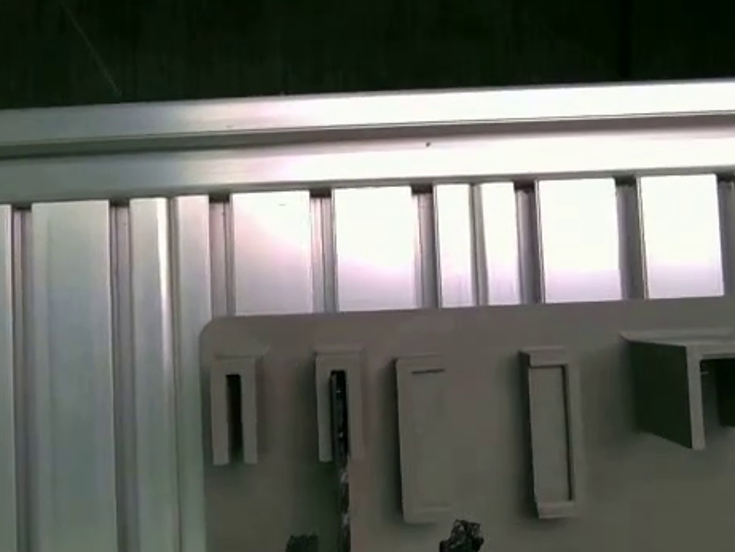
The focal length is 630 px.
i need the depth for the spot at (x=512, y=465)
[a] 0.24 m
[b] 0.53 m
[c] 0.16 m
[d] 0.36 m
a
Camera-wise, the spot at (x=348, y=83) or the spot at (x=385, y=107), which is closer?
[a] the spot at (x=348, y=83)
[b] the spot at (x=385, y=107)
b
Measure the spot at (x=512, y=465) to the spot at (x=230, y=249), straight line.
[a] 0.13 m
[b] 0.28 m
[c] 0.06 m
a
What's the depth to the spot at (x=429, y=452)?
[a] 0.68 m
[b] 0.40 m
[c] 0.23 m
[d] 1.18 m
c
I'm checking: the spot at (x=230, y=249) further than 0.4 m from the camera?
[a] No
[b] Yes
a
